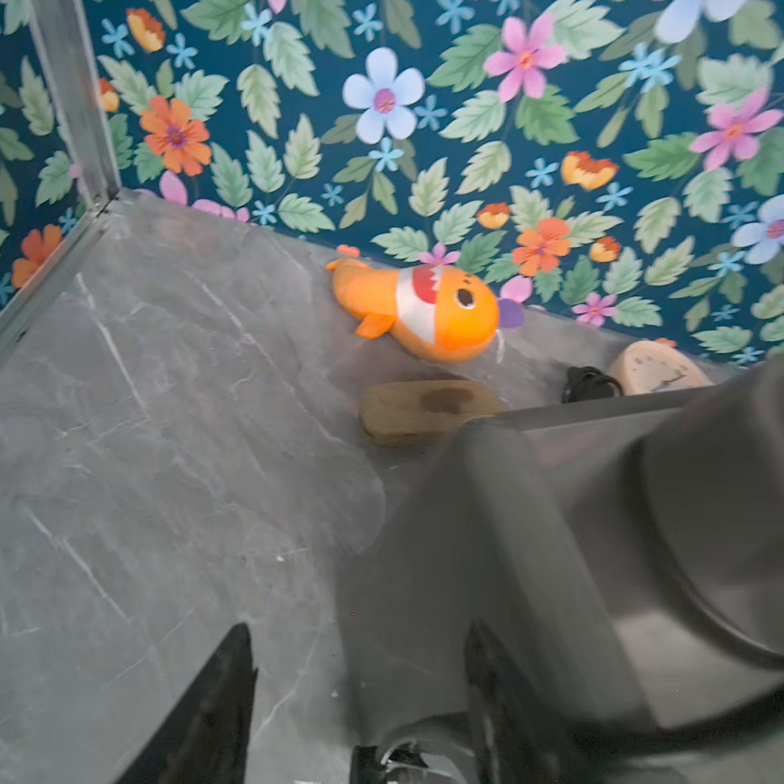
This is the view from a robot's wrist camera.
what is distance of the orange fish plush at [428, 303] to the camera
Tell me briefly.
It's 46.0 cm away.
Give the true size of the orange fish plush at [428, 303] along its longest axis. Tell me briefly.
It measures roughly 17.7 cm.
